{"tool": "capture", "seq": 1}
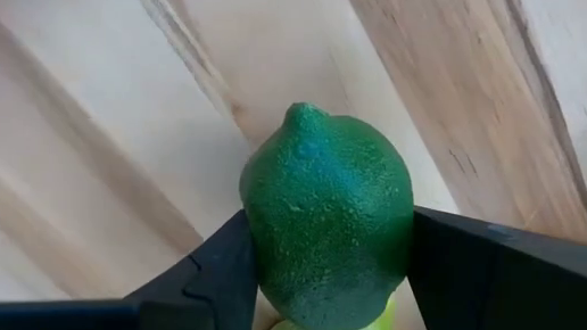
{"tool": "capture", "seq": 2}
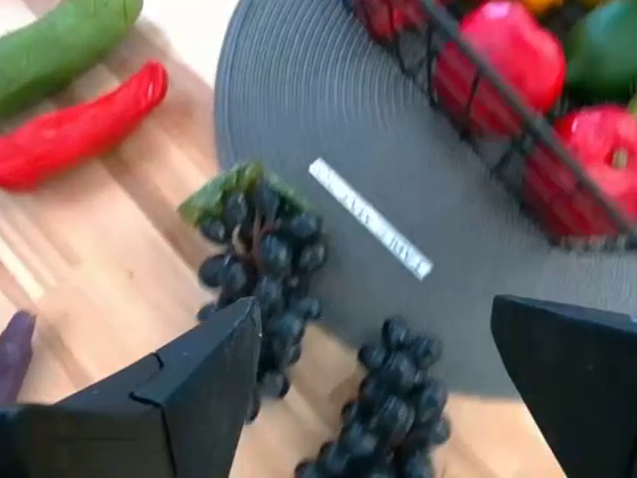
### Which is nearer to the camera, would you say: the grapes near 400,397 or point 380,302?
the grapes near 400,397

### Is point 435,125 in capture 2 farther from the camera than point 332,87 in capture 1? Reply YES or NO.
YES

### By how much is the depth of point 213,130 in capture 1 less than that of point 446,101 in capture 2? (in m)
0.131 metres

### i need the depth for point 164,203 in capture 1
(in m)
approx. 0.136 metres

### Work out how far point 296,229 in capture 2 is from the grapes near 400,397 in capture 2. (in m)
approx. 0.099 metres

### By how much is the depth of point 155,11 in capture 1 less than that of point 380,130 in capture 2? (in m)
0.169 metres

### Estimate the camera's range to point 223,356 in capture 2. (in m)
approx. 0.079 metres

